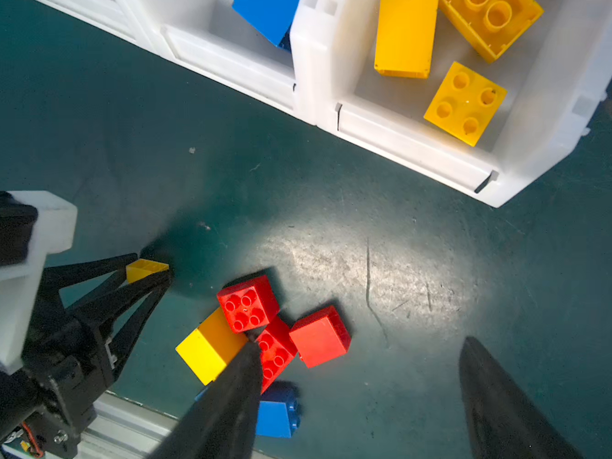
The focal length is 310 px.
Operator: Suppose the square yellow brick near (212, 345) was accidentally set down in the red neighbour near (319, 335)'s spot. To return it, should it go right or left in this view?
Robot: Left.
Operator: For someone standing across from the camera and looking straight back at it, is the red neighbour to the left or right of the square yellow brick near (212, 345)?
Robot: Left.
